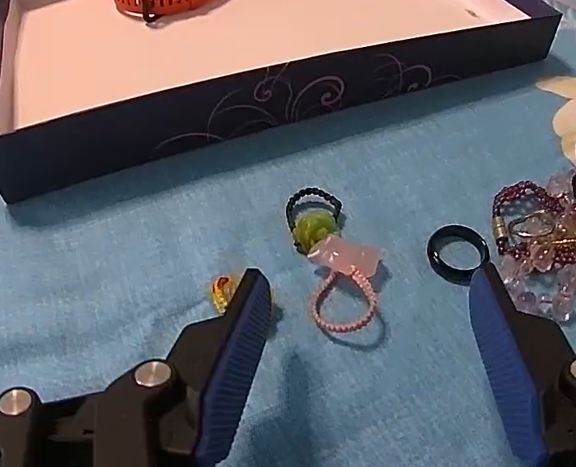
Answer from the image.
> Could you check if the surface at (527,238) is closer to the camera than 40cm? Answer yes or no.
yes
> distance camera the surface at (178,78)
roughly 22.2cm
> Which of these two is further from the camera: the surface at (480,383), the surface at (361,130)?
the surface at (361,130)
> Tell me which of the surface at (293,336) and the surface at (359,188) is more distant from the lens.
the surface at (359,188)
